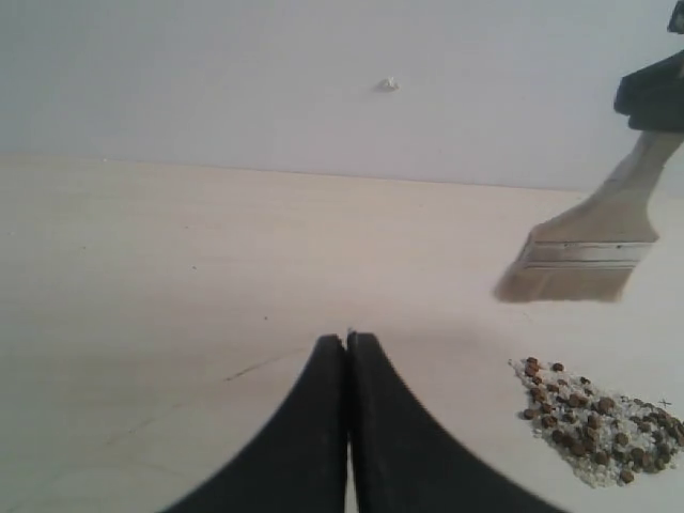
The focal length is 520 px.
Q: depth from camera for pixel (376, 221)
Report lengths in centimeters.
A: 60.2 cm
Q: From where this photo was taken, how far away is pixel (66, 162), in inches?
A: 25.1 in
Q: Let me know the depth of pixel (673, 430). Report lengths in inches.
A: 14.8 in
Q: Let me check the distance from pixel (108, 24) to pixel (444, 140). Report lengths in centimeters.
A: 41.5 cm
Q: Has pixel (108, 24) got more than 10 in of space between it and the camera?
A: Yes
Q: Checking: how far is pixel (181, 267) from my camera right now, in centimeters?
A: 48.1 cm
